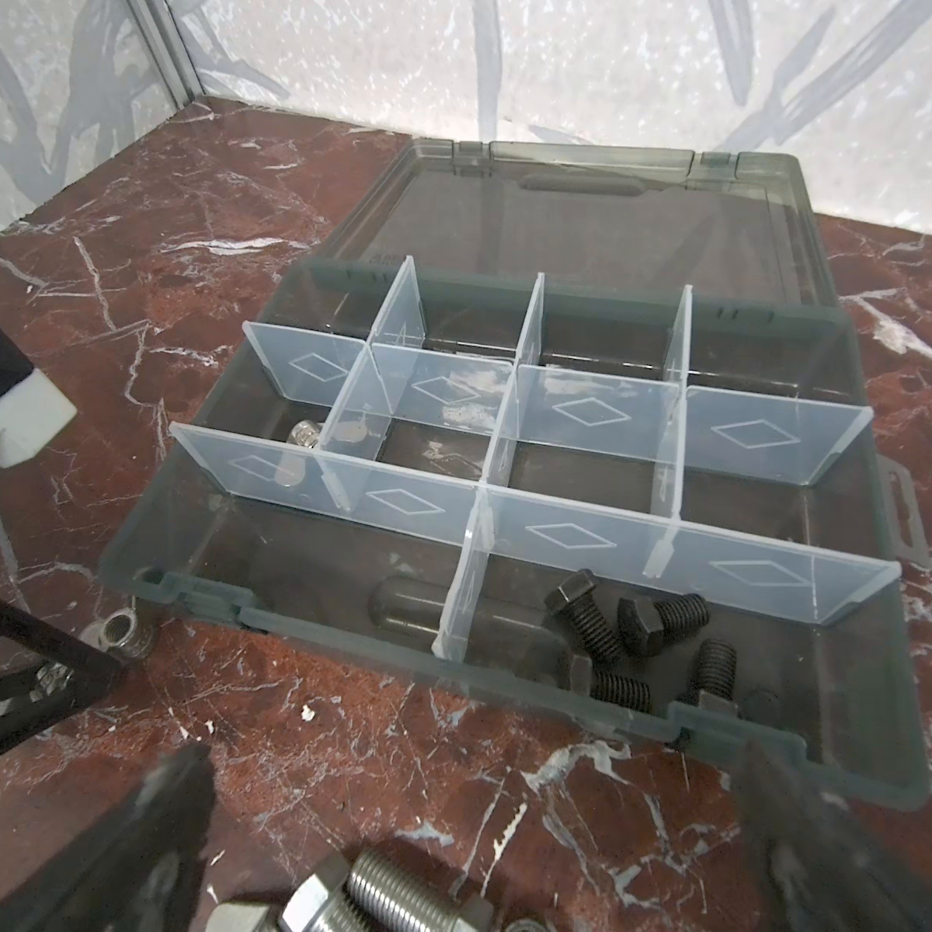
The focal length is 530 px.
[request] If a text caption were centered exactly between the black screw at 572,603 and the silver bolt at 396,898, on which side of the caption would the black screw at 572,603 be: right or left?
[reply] right
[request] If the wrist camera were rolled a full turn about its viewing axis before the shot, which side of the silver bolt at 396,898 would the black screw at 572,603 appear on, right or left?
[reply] right
